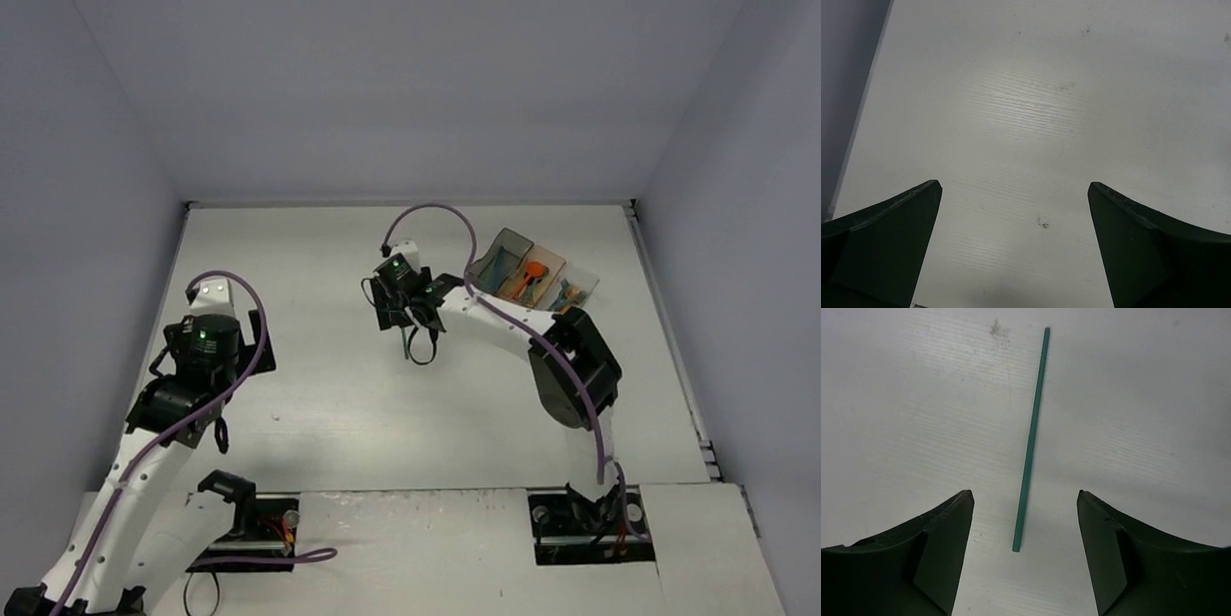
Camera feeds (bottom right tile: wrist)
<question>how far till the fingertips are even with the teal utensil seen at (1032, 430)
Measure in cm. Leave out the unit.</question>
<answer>7.2</answer>
